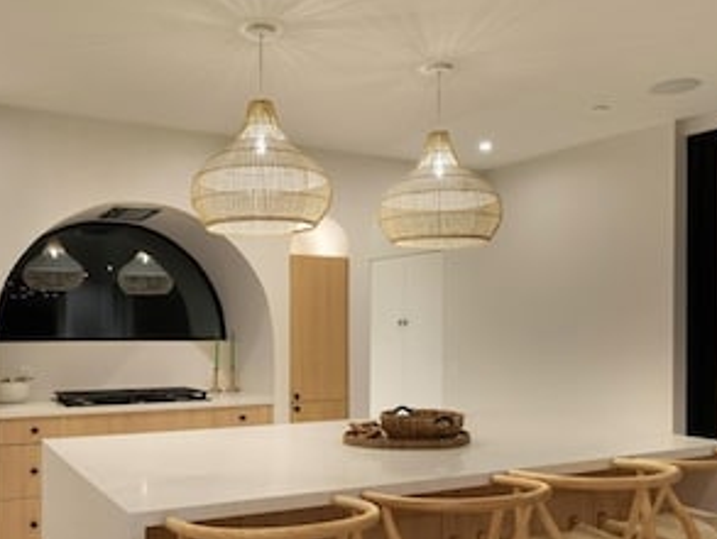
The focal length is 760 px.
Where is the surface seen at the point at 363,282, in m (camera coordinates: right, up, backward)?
(0.02, -0.11, -5.58)

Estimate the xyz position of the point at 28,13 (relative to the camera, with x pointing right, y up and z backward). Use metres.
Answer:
(-1.34, 1.03, -3.06)

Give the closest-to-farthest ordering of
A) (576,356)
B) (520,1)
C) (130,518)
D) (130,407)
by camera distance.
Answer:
(130,518) → (520,1) → (130,407) → (576,356)

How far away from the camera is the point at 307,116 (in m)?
4.67

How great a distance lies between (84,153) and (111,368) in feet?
5.17

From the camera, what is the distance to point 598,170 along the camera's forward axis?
5368 millimetres

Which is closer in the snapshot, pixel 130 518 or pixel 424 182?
pixel 130 518

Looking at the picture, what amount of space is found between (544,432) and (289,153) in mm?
1631

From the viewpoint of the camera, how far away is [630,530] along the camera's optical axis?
2.44 metres

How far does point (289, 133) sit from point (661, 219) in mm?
2393

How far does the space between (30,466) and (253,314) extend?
184 cm

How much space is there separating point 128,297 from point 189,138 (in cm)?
125

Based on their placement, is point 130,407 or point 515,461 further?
point 130,407

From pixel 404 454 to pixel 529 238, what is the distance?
339 centimetres

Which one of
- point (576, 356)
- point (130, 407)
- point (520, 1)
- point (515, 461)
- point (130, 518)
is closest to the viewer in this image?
point (130, 518)

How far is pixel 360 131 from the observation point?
16.5ft

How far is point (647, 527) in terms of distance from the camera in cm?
249

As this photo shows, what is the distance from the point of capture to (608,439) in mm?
3163

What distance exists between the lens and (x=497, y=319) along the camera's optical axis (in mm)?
6060

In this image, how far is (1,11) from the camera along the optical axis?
3029mm

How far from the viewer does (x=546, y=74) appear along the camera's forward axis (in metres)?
4.03

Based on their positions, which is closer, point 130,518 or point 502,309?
point 130,518

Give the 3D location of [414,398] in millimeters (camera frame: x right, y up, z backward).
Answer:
(518, -1230, -7192)
